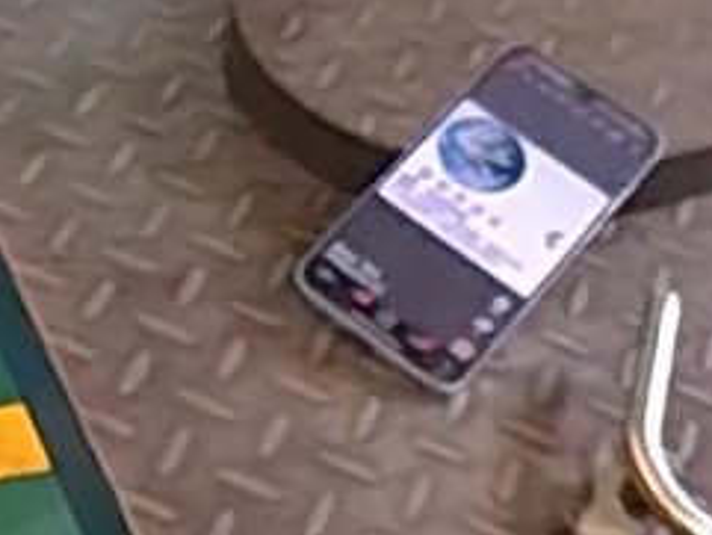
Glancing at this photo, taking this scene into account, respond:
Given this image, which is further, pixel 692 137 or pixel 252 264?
pixel 692 137

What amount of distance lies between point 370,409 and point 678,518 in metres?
0.11

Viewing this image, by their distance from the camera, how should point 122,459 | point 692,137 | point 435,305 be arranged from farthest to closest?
point 692,137, point 435,305, point 122,459

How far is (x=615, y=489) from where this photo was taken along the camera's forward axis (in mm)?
677

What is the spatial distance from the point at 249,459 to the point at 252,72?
0.22 m

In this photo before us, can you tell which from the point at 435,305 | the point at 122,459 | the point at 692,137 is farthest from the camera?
the point at 692,137

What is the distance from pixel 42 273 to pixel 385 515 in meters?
0.16

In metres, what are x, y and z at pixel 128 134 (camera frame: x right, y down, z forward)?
(-0.093, -0.055, 0.773)

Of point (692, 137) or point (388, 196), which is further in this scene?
point (692, 137)

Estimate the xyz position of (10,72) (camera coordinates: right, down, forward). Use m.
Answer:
(-0.145, -0.082, 0.786)

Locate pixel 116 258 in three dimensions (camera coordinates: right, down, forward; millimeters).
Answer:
(-90, -3, 714)

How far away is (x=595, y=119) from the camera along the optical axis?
0.76m

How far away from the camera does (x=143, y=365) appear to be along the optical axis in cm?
67.8

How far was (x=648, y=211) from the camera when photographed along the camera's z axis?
2.621 ft

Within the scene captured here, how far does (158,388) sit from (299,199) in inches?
4.94

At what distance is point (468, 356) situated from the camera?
0.70 m

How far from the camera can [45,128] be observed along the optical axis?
30.09 inches

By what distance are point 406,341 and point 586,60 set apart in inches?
8.45

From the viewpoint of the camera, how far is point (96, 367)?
67.0cm

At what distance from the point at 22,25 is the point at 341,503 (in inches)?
11.10

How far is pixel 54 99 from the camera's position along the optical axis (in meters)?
0.78

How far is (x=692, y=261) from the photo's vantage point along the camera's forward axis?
2.567 ft
